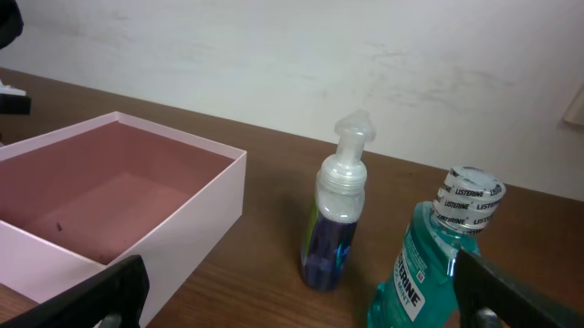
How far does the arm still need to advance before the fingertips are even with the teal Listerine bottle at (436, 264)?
0.066 m
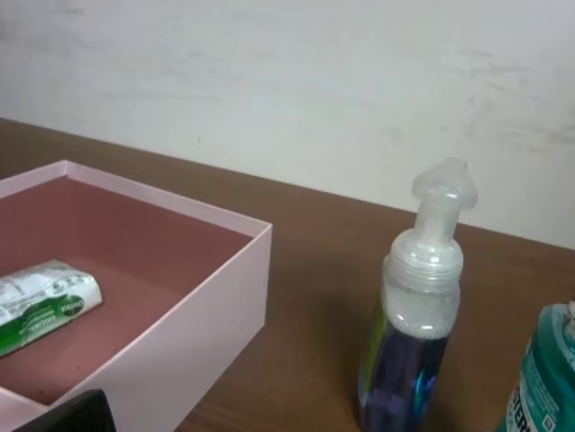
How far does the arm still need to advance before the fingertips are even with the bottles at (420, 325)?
0.139 m
